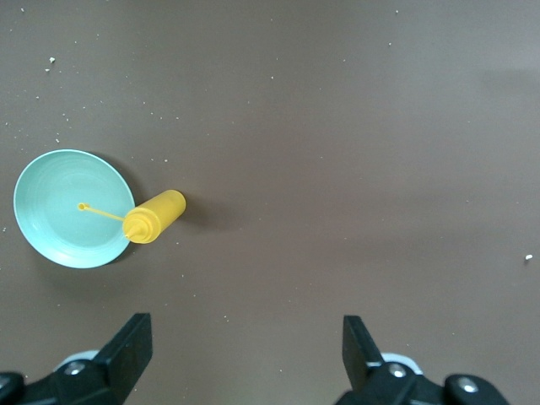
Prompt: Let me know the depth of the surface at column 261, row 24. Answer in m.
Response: 0.492 metres.

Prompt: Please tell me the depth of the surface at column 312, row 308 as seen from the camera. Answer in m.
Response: 0.587 metres.

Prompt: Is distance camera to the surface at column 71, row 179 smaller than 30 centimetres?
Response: No.

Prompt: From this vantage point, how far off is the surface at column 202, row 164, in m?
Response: 0.536 metres.

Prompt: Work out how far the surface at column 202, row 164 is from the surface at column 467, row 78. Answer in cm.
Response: 44.1 centimetres.

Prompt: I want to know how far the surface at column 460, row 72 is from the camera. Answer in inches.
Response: 19.9 inches.

